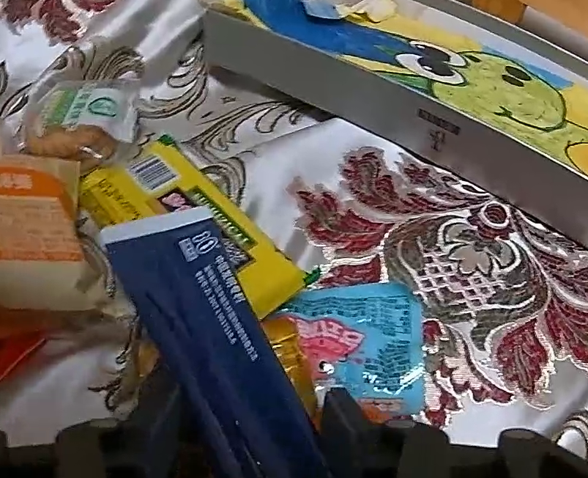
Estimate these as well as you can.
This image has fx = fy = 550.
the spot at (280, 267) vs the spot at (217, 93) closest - The spot at (280, 267)
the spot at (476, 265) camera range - 22.6 centimetres
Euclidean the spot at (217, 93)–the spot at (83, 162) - 12.9 centimetres
